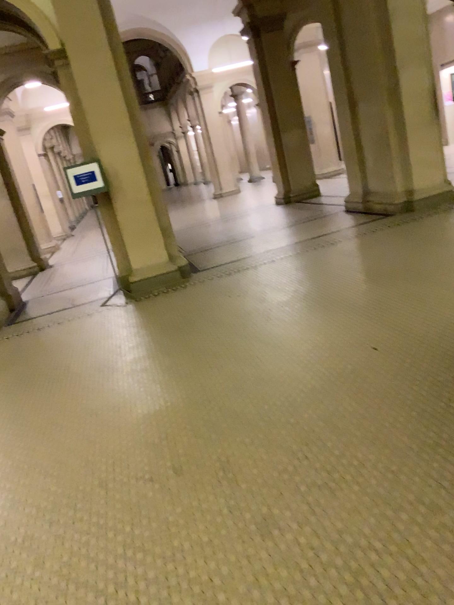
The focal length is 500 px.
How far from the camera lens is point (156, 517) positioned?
225 centimetres

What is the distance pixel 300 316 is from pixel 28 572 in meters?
2.85

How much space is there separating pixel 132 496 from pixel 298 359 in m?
1.55

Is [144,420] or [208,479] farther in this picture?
[144,420]

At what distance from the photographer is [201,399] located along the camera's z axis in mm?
3283

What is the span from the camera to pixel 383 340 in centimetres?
349

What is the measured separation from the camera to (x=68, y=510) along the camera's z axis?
8.02ft

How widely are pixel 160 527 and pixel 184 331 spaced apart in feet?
8.53

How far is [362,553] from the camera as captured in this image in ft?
5.89

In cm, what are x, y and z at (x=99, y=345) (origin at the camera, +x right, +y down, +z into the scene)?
(-124, 48, 490)

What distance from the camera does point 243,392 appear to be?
10.6ft

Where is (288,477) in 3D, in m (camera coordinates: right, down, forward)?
(0.29, 0.83, 2.29)

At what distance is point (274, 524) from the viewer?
2.03 meters

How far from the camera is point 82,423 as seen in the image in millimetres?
3355

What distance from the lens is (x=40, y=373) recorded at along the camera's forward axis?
14.8 ft

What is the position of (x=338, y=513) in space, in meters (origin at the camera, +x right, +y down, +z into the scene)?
(0.45, 0.87, 2.01)

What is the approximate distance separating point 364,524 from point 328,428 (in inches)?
27.9

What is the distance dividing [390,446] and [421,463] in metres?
0.18

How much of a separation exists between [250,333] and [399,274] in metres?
1.62
